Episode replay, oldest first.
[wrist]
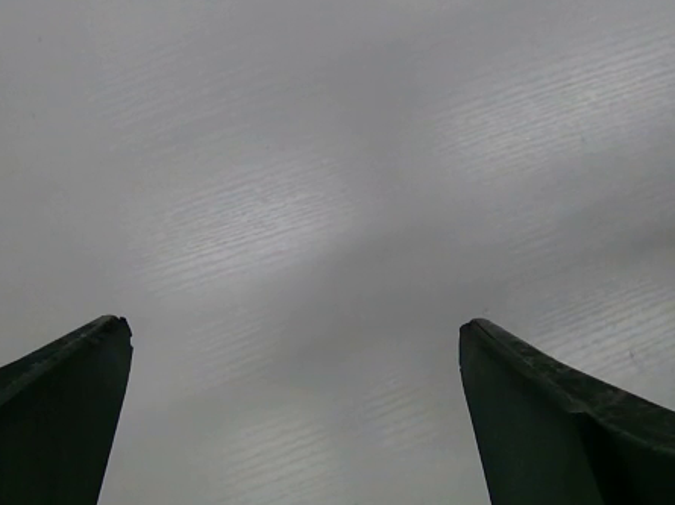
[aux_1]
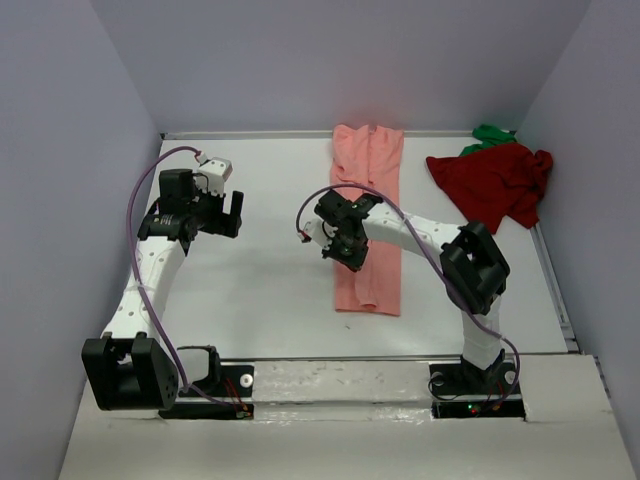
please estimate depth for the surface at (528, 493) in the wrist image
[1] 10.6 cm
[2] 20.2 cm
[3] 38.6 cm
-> [1] 10.6 cm
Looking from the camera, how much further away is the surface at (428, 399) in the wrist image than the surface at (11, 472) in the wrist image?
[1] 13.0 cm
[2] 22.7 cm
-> [2] 22.7 cm
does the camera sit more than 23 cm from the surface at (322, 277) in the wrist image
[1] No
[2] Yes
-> [2] Yes
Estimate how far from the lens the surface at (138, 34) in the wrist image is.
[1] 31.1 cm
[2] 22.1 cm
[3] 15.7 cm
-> [1] 31.1 cm
